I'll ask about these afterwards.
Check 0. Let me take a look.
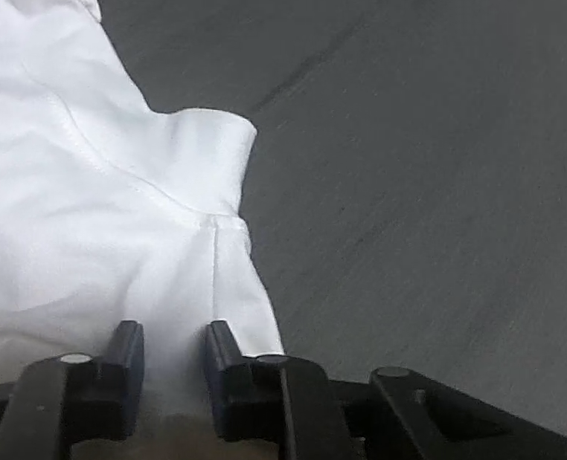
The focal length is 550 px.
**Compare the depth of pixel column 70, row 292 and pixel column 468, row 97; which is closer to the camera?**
Pixel column 70, row 292

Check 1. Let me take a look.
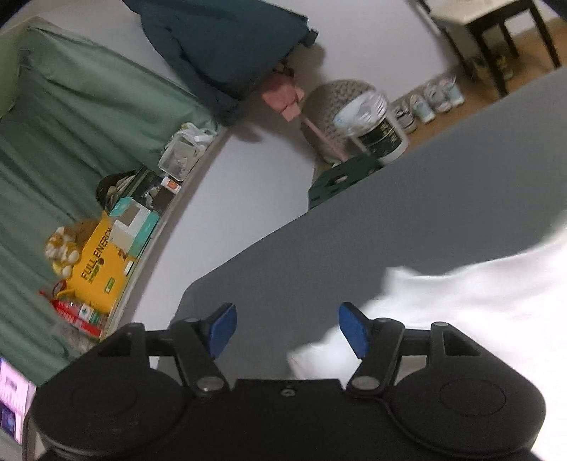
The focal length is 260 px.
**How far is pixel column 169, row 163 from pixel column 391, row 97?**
About 116.3cm

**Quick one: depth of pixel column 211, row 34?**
About 74.5cm

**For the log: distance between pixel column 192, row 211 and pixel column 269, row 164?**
About 48.0cm

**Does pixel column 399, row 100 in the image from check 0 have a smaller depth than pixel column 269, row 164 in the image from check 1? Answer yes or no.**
Yes

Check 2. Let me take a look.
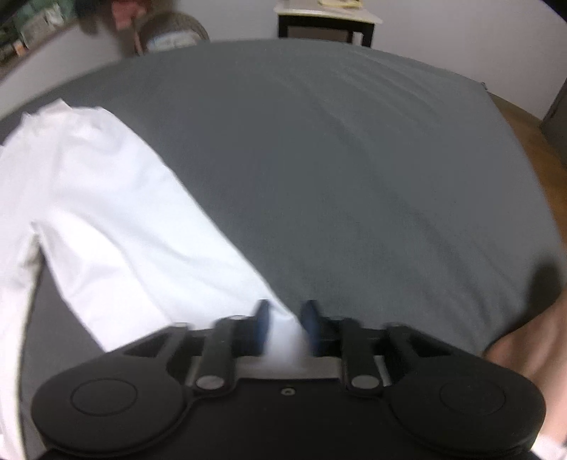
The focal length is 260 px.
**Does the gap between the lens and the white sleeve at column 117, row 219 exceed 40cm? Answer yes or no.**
No

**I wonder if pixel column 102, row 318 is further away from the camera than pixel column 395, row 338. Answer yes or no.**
Yes

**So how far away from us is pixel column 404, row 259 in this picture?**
About 17.0cm

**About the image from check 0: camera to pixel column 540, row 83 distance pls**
About 22.1cm

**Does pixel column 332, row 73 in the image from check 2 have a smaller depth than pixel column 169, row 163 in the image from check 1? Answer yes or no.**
Yes

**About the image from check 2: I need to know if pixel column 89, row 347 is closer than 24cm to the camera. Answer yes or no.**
Yes

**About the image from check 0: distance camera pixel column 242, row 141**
About 16.4cm

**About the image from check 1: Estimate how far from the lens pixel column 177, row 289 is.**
About 66.0cm

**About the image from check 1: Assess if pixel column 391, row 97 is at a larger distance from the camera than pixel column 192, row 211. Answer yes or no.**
Yes

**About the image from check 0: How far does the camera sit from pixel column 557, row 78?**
About 22.4cm

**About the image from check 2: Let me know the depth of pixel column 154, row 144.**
About 21.8cm

